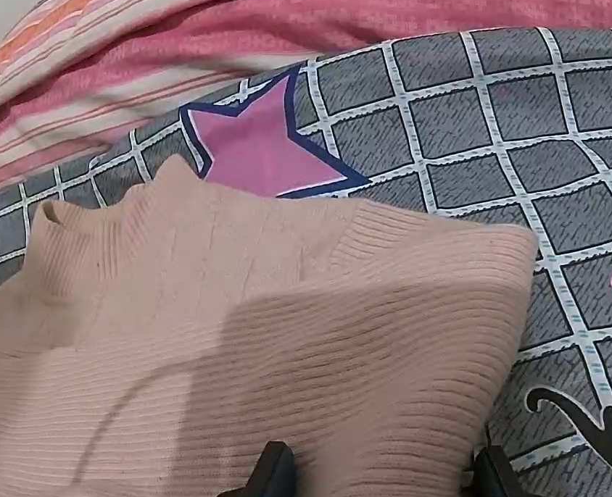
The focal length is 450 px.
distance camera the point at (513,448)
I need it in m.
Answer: Approximately 0.101 meters.
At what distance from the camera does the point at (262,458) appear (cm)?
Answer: Approximately 9.5 centimeters.
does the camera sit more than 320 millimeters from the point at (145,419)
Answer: No.
